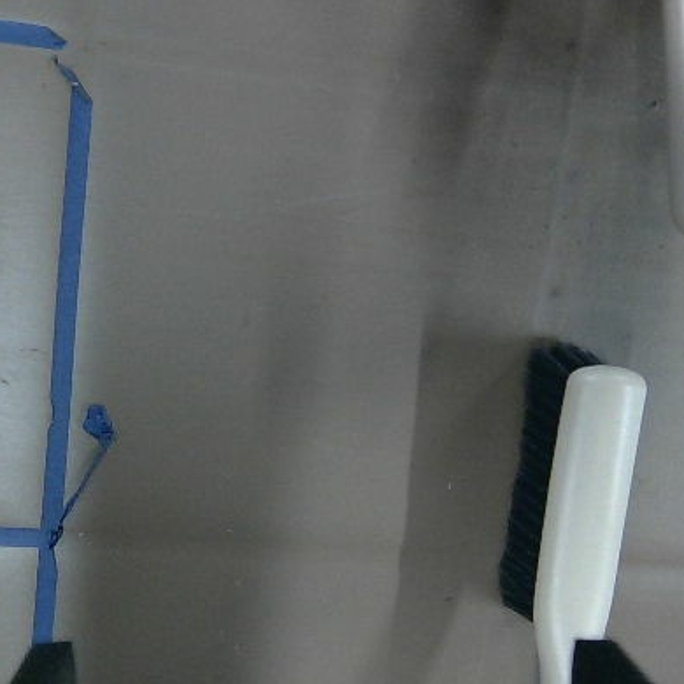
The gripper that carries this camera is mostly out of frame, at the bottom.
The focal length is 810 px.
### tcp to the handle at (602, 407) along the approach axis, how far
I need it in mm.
about 214 mm

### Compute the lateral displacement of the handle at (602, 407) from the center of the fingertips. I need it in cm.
right by 14.2 cm

